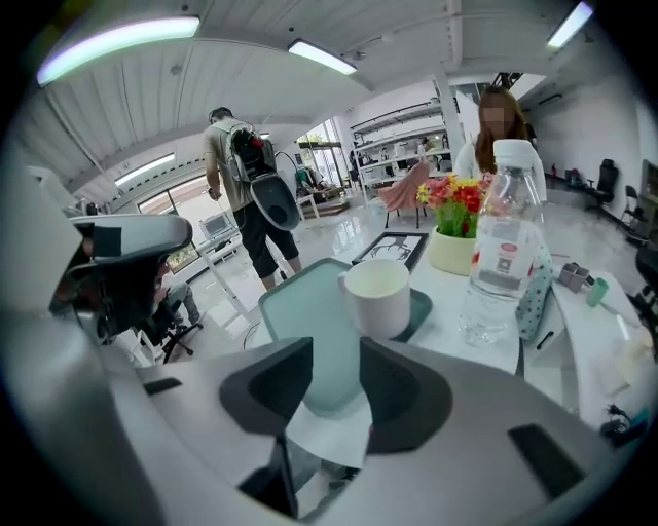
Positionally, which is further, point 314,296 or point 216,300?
point 216,300

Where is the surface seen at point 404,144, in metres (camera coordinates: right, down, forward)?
(1.346, -2.273, 2.414)

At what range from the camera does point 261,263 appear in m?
1.235

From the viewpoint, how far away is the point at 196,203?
3324 millimetres

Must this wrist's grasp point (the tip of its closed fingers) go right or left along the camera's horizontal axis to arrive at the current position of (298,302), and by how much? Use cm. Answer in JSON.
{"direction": "left", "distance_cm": 7.4}

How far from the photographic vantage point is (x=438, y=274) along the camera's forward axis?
0.938 feet

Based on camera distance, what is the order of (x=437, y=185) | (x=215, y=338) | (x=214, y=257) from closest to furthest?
(x=437, y=185)
(x=215, y=338)
(x=214, y=257)

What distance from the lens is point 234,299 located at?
1823mm

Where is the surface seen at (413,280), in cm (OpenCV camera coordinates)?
(16.3, 3.8, 29.8)

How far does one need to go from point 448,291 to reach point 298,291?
1.077 ft

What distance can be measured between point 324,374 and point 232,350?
4.567ft

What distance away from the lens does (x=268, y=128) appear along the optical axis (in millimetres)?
2981

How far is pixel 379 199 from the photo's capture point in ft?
10.178

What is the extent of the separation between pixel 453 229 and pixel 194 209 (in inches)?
208.20

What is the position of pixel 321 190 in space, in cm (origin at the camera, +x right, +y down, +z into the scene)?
(-47.4, -261.2, 532.6)

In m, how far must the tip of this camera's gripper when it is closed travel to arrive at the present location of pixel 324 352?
0.137

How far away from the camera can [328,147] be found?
5.432 meters

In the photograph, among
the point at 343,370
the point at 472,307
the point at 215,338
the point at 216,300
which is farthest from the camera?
the point at 216,300

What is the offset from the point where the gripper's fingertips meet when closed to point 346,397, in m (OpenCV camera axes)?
(0.022, 0.108, 0.045)

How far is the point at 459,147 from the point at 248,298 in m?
4.090

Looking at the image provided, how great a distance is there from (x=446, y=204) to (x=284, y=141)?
569.1 centimetres

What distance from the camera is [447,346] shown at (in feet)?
0.543

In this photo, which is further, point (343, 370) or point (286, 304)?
point (286, 304)

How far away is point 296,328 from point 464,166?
987 mm

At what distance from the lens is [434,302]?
23.4 centimetres

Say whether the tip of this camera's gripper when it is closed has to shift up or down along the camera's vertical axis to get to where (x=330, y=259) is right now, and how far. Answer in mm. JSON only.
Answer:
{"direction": "up", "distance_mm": 62}
